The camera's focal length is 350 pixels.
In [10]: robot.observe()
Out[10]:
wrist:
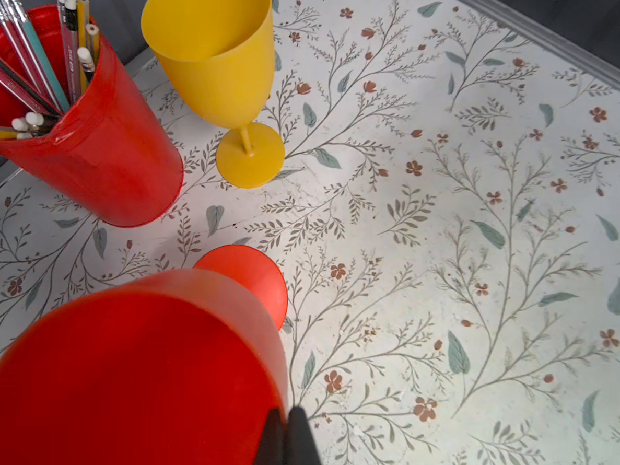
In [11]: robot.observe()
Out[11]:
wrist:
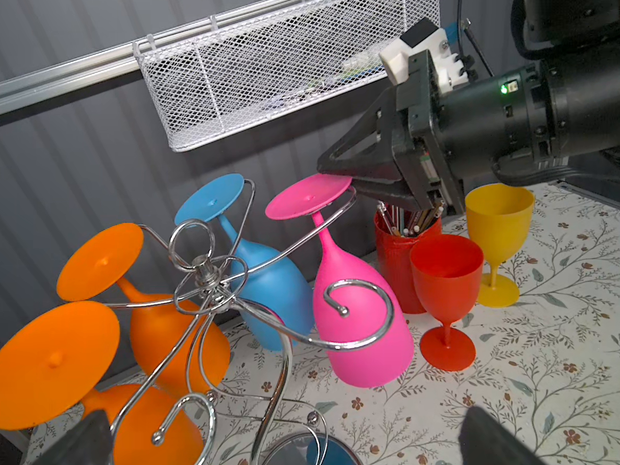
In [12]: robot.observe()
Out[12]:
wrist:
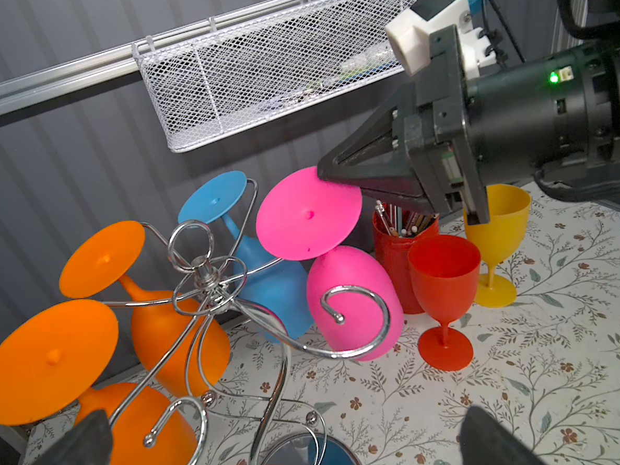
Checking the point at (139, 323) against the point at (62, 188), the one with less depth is the point at (139, 323).
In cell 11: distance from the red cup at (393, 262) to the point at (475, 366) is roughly 17.4 centimeters
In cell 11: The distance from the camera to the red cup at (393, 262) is 56.1 centimeters.
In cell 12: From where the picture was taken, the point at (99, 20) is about 43.4 centimeters away.
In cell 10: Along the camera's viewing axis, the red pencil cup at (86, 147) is 23.5 centimeters out.
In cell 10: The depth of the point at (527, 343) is 31.3 centimeters.
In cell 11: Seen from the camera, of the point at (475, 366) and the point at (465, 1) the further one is the point at (465, 1).
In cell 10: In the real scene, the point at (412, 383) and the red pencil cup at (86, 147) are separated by 30.6 centimeters, point to point.
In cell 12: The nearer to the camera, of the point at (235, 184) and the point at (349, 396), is the point at (235, 184).
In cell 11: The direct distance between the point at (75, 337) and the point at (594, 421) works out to 54.0 centimeters.
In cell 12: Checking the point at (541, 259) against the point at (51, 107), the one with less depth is the point at (51, 107).
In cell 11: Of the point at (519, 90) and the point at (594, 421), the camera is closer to the point at (519, 90).
